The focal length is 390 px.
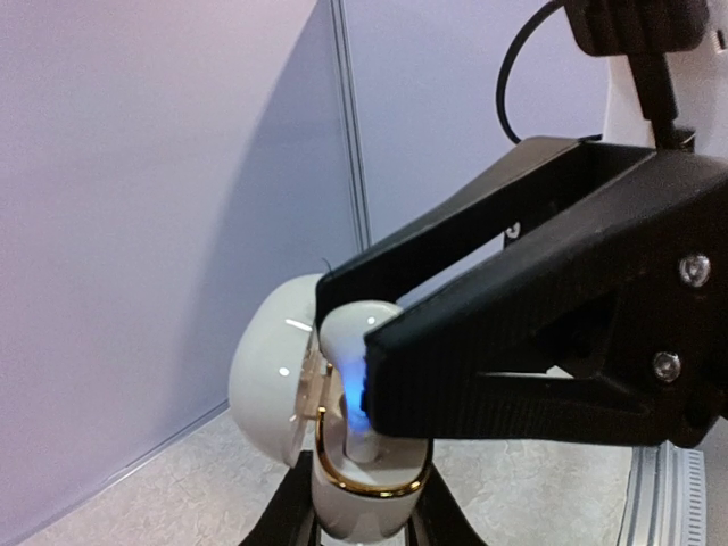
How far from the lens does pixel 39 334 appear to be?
1.432 ft

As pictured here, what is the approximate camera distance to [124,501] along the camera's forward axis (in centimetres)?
46.9

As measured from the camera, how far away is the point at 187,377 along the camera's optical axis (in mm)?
665

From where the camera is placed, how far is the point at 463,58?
0.750 meters

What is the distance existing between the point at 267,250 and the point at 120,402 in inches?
16.90

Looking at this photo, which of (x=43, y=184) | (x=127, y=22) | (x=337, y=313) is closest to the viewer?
(x=337, y=313)

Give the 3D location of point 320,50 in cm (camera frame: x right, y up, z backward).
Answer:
(-10.1, 54.2, -86.3)

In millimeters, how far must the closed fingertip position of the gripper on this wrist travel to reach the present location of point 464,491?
481

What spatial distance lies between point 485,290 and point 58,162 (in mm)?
630

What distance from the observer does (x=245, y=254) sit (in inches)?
29.92

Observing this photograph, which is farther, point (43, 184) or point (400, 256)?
point (43, 184)

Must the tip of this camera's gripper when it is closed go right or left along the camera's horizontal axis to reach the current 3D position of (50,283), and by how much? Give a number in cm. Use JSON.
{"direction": "left", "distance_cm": 46.3}

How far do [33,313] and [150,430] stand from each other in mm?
304

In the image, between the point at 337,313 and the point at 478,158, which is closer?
the point at 337,313

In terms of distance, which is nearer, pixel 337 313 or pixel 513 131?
pixel 337 313

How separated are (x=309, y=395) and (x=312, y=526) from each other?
0.032m

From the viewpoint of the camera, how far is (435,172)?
0.893 metres

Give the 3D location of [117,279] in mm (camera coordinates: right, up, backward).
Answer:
(-395, -19, -546)

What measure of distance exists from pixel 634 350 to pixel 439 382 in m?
0.048

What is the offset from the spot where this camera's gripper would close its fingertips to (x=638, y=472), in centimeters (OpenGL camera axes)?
(40.8, -24.9, -32.1)

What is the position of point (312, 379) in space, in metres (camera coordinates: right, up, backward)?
(-0.009, -0.022, -0.073)

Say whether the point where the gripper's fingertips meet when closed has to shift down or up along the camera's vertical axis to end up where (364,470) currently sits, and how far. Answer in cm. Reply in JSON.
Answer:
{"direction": "up", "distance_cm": 1.7}

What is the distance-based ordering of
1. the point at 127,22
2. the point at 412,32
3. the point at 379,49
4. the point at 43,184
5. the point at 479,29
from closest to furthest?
the point at 43,184, the point at 127,22, the point at 479,29, the point at 412,32, the point at 379,49

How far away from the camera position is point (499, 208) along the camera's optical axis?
80 millimetres

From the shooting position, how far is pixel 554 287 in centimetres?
4.8

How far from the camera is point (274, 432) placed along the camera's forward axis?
0.068m

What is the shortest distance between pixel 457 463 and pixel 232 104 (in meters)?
0.753
